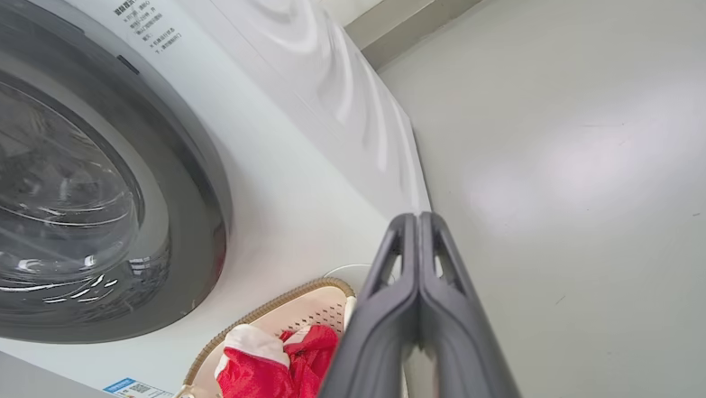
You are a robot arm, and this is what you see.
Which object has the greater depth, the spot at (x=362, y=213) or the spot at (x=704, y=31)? spot at (x=704, y=31)
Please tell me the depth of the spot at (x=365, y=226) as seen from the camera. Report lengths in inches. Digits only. 21.9
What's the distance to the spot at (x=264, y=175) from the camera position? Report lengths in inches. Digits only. 19.6
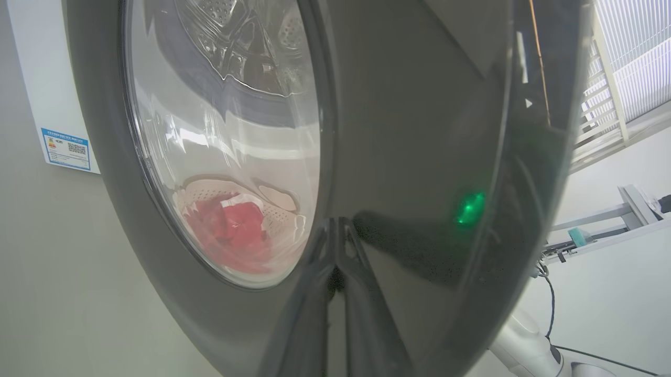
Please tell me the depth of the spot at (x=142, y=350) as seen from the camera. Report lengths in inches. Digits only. 19.6
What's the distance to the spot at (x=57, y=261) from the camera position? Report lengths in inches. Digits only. 19.3
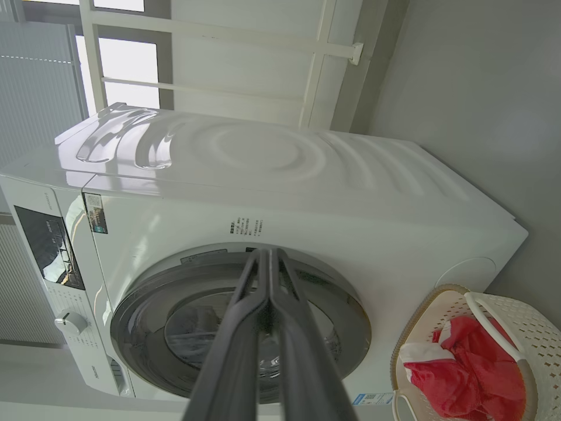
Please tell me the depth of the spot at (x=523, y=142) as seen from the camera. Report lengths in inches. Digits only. 23.1
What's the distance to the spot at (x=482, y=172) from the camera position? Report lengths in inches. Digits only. 26.8
